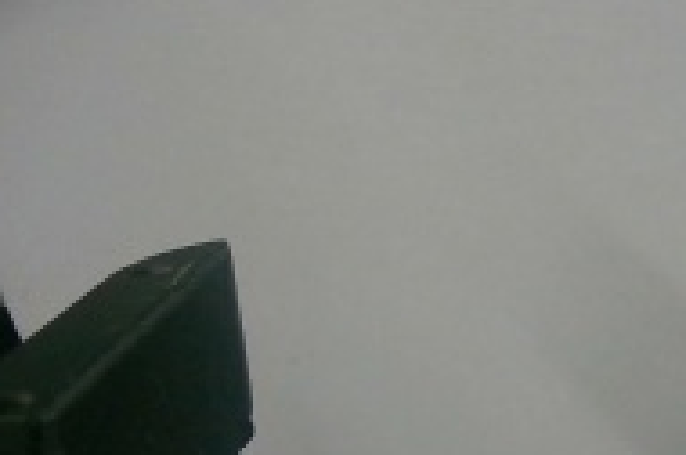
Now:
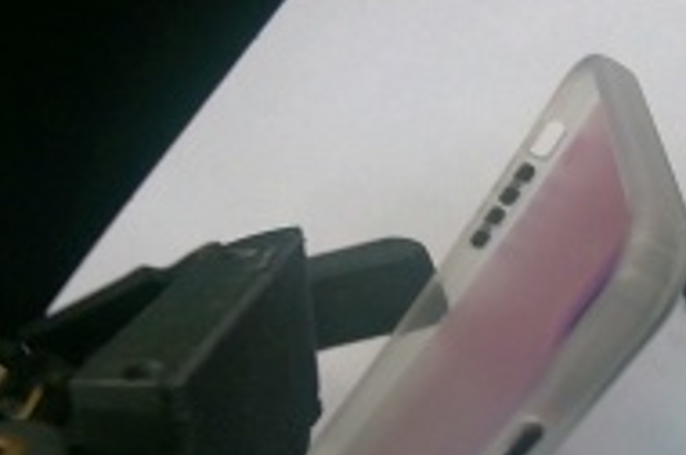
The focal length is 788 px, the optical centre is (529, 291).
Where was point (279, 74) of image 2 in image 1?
out of view
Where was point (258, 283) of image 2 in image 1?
on the gripper
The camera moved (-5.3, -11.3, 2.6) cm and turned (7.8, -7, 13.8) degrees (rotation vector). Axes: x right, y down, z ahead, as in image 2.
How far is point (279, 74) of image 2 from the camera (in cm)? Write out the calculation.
Match in image 1: out of view, so can't triangulate
Depth ≈ 45.8 cm
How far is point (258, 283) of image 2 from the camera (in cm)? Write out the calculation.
Match in image 1: it moves with the camera, so can't triangulate
Depth ≈ 8.6 cm
